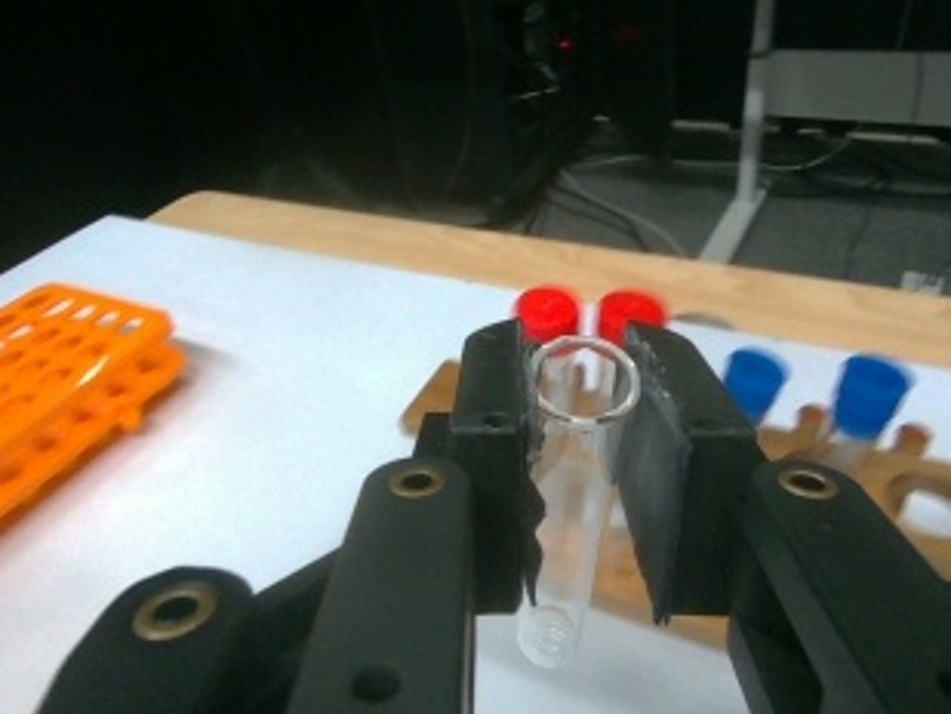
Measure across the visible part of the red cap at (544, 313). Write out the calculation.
Real size ≈ 1.7 cm
Edges: (518, 313), (577, 313)
Size in pixels = 577 − 518 = 59 px
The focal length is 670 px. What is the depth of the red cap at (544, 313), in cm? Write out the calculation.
Depth = focal length × real size ÷ size in pixels = 670 × 1.7 ÷ 59 = 19.3 cm
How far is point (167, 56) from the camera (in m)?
1.37
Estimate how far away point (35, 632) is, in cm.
28.4
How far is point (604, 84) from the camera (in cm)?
201.2
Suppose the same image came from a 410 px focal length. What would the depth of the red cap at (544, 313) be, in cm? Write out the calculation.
Depth = focal length × real size ÷ size in pixels = 410 × 1.7 ÷ 59 = 11.8 cm
